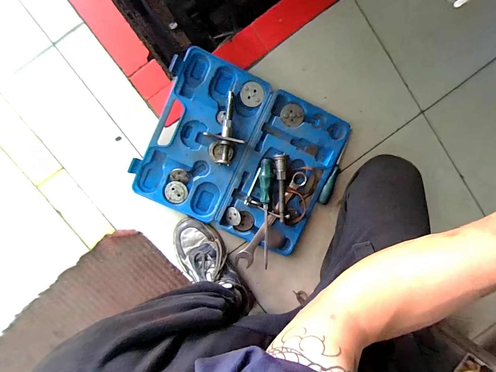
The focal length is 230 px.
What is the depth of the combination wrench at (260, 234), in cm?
54.1
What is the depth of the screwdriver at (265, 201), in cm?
53.1
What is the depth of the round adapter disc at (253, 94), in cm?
51.7
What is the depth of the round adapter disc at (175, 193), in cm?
52.9
